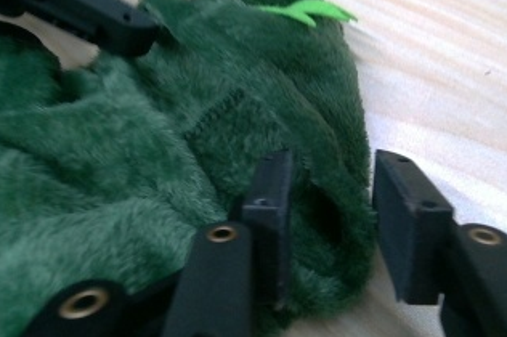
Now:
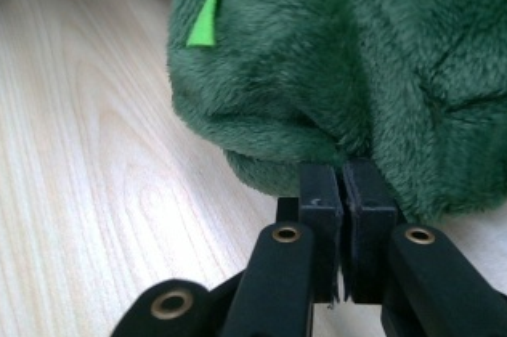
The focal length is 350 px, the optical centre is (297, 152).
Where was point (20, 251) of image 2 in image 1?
out of view
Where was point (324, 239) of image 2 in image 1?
on the gripper
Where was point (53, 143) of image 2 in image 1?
out of view
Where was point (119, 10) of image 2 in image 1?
out of view
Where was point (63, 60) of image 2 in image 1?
out of view
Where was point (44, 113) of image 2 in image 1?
out of view
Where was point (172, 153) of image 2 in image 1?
out of view
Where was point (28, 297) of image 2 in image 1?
out of view
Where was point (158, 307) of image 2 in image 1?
on the gripper
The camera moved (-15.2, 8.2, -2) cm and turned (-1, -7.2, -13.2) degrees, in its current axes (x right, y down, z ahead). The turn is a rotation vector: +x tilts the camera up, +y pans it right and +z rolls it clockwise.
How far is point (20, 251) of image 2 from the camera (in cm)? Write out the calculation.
Match in image 1: out of view, so can't triangulate
Depth by eye: about 14.4 cm
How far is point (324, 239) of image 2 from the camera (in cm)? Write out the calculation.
Match in image 1: it moves with the camera, so can't triangulate
Depth by eye: about 7.5 cm
